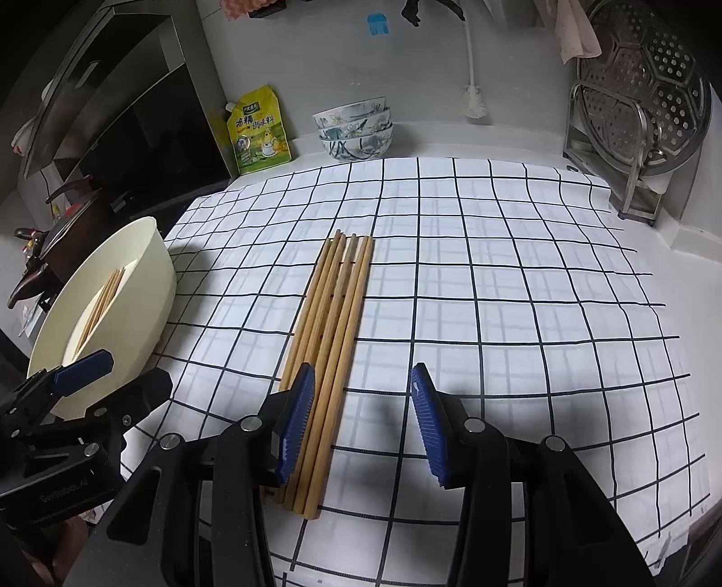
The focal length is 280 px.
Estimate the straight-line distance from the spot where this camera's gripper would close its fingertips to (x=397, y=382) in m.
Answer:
0.048

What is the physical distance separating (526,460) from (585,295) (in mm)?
192

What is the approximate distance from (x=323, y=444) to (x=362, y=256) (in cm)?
16.4

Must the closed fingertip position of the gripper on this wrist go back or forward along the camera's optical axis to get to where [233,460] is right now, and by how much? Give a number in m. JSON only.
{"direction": "back", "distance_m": 0.069}

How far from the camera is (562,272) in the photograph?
199 millimetres

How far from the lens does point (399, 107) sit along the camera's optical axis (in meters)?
0.399

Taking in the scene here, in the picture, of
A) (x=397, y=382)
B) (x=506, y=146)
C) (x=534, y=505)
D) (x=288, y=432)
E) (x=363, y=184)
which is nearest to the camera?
(x=534, y=505)

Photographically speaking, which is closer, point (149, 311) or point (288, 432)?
point (288, 432)

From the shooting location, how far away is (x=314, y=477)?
13.6cm

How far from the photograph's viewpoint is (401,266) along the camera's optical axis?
23.7 cm

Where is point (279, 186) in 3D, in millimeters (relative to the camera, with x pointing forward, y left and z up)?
(375, 125, 182)

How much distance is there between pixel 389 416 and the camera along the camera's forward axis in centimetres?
15.8

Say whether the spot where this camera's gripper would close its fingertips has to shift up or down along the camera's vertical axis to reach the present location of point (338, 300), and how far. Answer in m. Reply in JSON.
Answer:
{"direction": "up", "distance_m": 0.043}

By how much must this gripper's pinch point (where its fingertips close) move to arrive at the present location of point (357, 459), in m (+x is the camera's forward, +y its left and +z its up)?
(0.015, 0.004, -0.051)

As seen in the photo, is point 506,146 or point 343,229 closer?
point 343,229

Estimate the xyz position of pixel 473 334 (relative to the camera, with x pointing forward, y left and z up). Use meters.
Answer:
(0.182, -0.077, -0.019)

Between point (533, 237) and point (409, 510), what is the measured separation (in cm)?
25.9

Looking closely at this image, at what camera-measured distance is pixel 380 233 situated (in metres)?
0.272

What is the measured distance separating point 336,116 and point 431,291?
0.932ft

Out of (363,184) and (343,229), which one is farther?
(363,184)

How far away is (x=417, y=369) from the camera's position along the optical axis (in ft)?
0.386

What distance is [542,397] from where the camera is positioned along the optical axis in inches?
5.62

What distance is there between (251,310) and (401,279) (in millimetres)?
134

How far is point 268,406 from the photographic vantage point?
0.286 ft

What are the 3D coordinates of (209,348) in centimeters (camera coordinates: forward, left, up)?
(21.5, 13.4, -3.5)

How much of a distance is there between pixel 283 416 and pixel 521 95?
562 millimetres

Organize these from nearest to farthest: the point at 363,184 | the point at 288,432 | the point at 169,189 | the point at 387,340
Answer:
the point at 288,432
the point at 387,340
the point at 363,184
the point at 169,189
